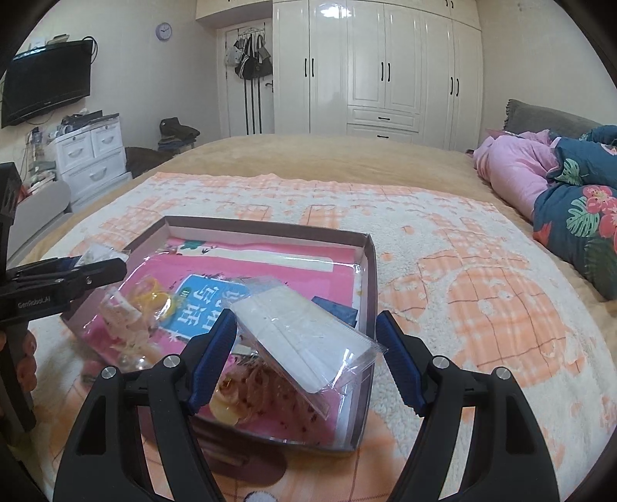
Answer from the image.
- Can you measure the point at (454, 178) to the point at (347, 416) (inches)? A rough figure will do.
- 33 inches
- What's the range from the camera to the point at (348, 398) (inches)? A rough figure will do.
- 6 inches, roughly.
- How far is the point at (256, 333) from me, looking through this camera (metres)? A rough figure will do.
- I'd estimate 0.10 metres.
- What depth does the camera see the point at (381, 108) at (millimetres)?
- Approximately 2045 millimetres.
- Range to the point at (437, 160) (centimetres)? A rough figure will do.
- It's about 95 centimetres away.
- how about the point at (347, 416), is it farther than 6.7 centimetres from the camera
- Yep.
